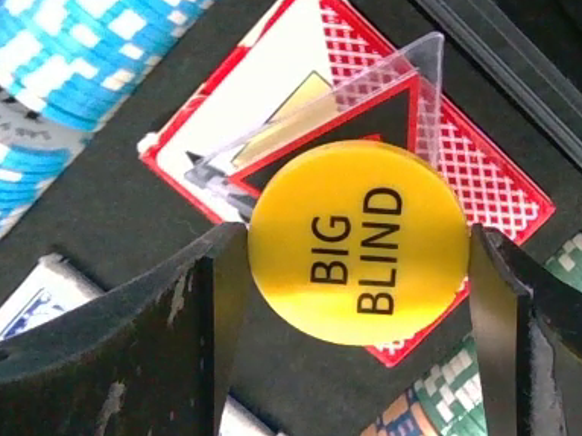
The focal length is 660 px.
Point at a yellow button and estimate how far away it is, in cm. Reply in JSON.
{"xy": [357, 227], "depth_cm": 14.5}
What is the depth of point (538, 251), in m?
0.19
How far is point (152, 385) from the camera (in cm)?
8.7
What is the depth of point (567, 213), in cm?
18.4
